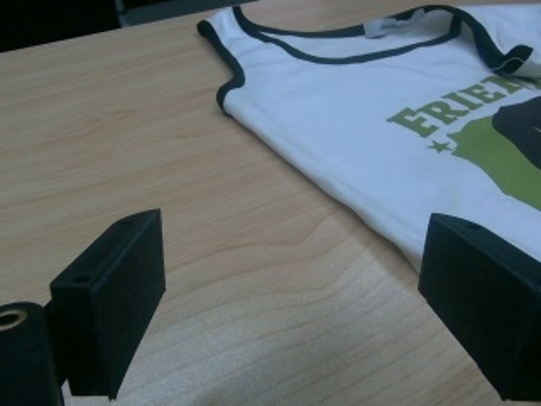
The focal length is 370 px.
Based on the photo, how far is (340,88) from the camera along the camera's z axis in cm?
26.0

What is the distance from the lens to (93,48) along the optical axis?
352 mm

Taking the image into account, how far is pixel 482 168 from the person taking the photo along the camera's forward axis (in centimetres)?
18.6

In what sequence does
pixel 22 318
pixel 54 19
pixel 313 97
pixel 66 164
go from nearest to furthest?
pixel 22 318
pixel 66 164
pixel 313 97
pixel 54 19

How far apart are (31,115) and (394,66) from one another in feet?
0.89

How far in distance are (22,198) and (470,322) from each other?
20.9 cm

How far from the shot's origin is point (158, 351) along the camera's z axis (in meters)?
0.13

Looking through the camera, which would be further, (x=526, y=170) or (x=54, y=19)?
(x=54, y=19)

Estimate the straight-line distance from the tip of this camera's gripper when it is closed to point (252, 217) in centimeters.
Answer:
6.2

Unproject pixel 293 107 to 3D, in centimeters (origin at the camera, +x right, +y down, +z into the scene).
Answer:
(1.5, -6.3, 24.2)

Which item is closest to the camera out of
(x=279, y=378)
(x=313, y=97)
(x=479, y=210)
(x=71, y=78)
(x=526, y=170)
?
(x=279, y=378)

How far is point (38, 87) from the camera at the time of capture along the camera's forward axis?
0.959ft

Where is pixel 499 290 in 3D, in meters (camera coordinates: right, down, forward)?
(0.045, 0.017, 0.073)

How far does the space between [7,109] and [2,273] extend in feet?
0.56

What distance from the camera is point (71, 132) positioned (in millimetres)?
238

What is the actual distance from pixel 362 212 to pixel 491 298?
9.3 centimetres

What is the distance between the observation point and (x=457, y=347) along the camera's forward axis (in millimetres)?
126

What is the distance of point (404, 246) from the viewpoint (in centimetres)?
15.0

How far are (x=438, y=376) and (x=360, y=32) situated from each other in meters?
0.30

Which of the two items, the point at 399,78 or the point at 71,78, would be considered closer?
the point at 399,78

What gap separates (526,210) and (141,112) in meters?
0.23

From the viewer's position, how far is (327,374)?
120mm

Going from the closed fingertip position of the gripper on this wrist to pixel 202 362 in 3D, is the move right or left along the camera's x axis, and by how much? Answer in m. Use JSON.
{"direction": "left", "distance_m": 0.029}

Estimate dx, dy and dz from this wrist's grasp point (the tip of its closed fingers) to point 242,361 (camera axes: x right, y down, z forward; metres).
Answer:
(-0.015, 0.046, 0.011)

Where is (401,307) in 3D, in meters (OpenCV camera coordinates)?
(0.048, 0.039, 0.137)

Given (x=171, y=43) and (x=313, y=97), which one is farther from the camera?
(x=171, y=43)

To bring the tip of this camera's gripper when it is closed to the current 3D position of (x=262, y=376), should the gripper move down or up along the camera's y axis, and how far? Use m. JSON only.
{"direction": "down", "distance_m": 0.049}
